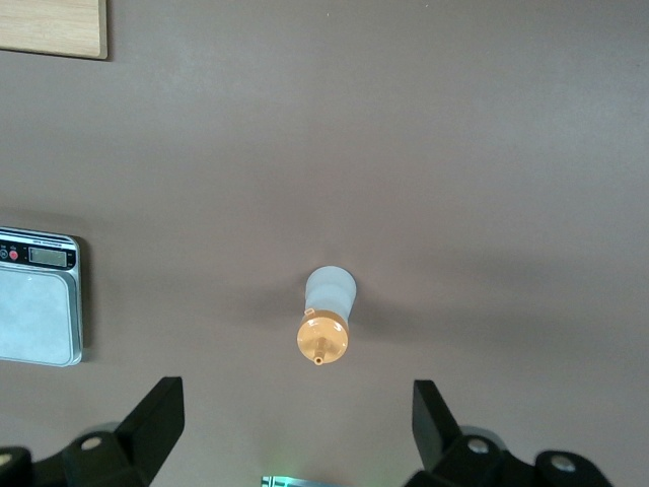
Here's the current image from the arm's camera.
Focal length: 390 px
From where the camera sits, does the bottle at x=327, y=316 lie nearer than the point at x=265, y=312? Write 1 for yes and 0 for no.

1

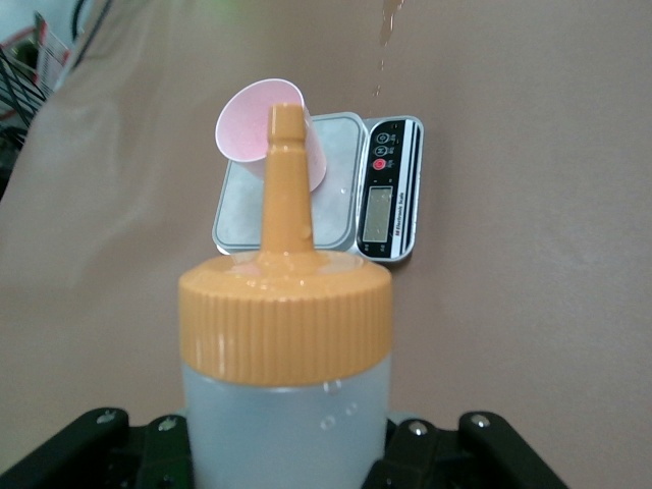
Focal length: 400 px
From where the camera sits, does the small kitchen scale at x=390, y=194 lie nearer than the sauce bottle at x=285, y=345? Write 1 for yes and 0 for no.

0

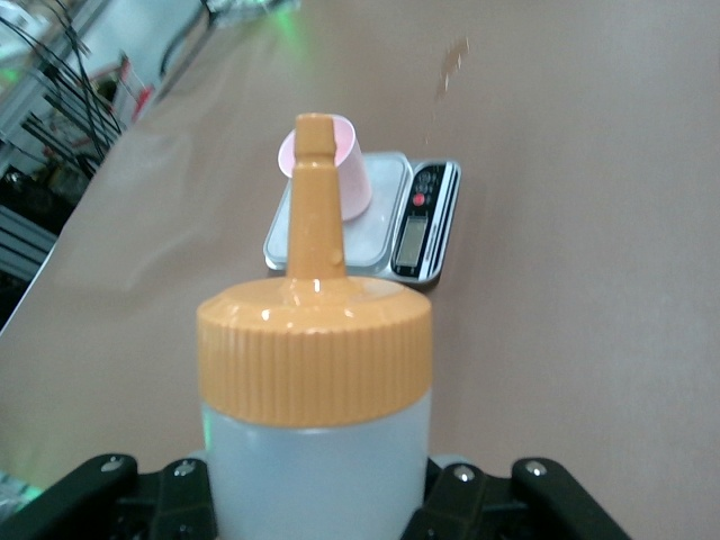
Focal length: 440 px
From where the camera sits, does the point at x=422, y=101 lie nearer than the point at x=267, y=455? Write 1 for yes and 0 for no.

0

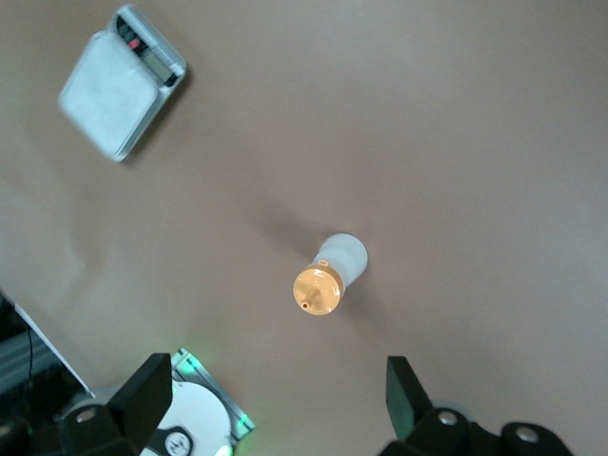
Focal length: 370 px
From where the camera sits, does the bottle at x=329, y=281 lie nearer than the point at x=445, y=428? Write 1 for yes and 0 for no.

0

